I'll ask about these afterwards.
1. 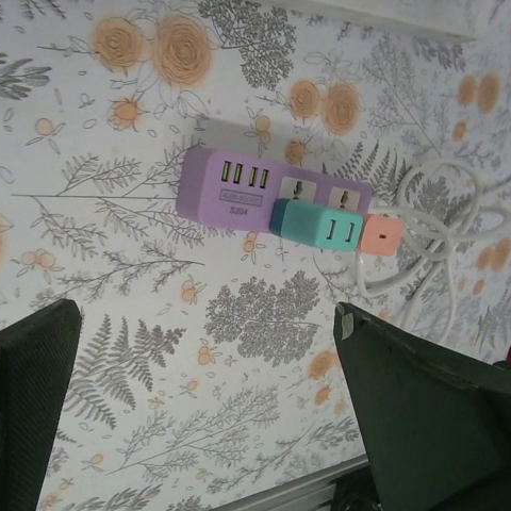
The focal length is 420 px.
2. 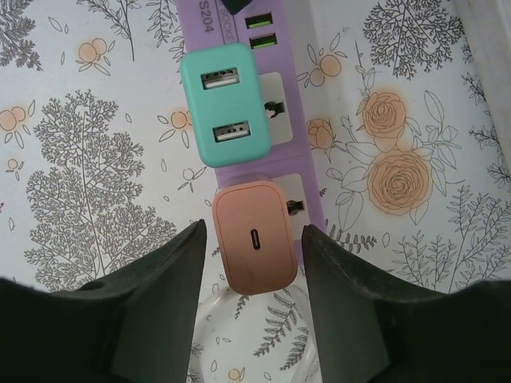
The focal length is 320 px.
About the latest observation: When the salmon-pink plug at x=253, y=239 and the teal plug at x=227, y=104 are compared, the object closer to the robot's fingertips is the salmon-pink plug.
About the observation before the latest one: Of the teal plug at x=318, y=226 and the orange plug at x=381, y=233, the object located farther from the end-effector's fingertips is the orange plug.
